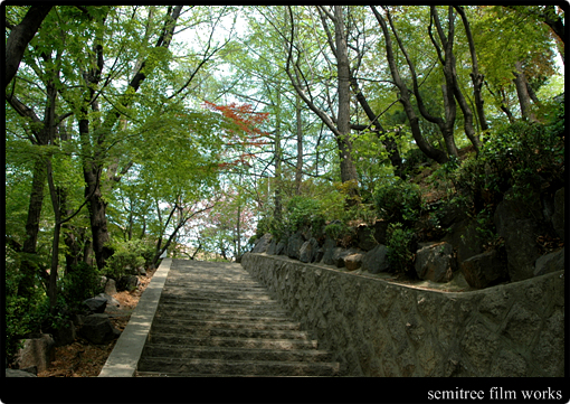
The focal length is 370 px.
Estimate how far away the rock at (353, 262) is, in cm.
495.9
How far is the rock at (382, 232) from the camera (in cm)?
482.4
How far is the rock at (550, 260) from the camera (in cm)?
233.8
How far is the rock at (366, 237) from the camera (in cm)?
511.3
